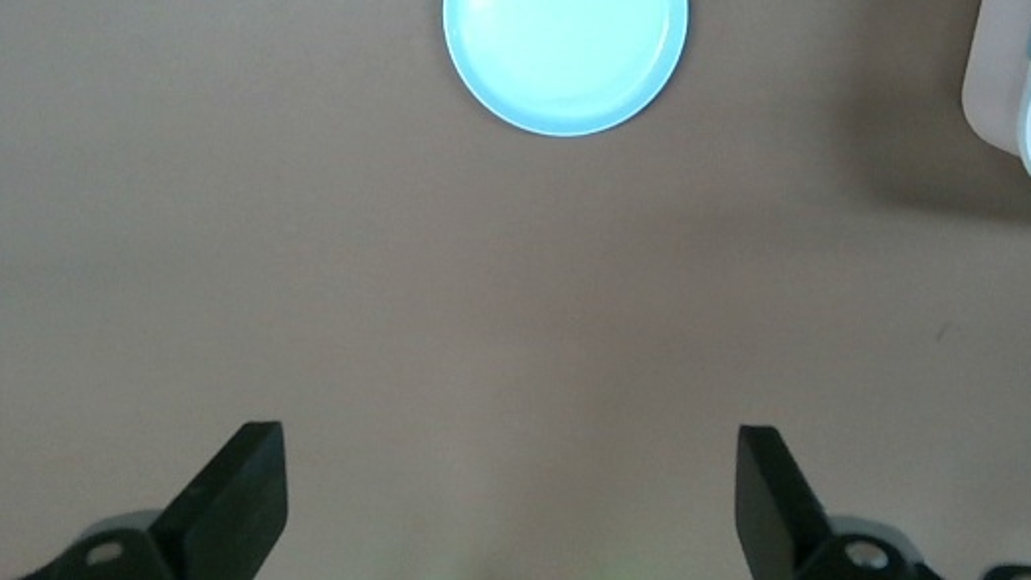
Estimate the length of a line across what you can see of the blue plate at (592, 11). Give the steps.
Physical span: about 18.5 cm
Endpoints: (444, 11), (687, 11)
Span in the image = 687 - 444 = 243 px
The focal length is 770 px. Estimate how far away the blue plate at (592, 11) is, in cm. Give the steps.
Depth = focal length * physical span / span in the image = 770 * 18.5 / 243 = 58.6 cm
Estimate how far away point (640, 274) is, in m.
0.641
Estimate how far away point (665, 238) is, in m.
0.634
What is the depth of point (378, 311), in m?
0.655
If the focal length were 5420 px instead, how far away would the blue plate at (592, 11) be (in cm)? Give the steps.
Depth = focal length * physical span / span in the image = 5420 * 18.5 / 243 = 412.6 cm
